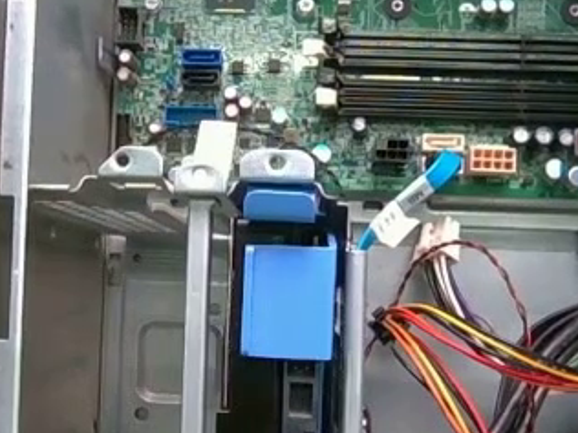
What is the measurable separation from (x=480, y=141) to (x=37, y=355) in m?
0.20

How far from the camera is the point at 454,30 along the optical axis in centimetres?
32.0

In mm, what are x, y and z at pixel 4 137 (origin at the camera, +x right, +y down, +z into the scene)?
(-64, -18, 163)

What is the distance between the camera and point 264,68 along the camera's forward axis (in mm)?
320

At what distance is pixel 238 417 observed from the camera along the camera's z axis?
17.0 cm

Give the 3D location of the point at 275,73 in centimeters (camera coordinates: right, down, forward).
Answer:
(-0.6, -6.1, 31.9)

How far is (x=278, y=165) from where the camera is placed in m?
0.17

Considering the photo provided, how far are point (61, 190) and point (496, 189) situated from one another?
0.20m

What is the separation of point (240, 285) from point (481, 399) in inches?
6.90

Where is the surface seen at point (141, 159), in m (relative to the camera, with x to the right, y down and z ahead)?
(-0.035, -0.013, 0.171)

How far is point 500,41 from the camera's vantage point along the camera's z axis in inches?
12.39

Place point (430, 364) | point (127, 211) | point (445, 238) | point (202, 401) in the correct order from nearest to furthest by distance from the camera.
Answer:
1. point (202, 401)
2. point (127, 211)
3. point (430, 364)
4. point (445, 238)

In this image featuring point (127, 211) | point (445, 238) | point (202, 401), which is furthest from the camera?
point (445, 238)

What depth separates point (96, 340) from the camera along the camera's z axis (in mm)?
311

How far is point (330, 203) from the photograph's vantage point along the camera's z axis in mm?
177

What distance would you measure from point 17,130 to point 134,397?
18.7cm

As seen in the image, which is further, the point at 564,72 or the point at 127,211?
the point at 564,72

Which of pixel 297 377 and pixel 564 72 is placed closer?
pixel 297 377

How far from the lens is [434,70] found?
31.4 cm

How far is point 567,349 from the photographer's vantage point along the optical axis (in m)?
0.27

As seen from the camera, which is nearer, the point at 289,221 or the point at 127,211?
the point at 289,221

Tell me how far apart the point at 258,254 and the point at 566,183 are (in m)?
0.19

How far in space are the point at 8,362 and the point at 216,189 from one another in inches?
2.42
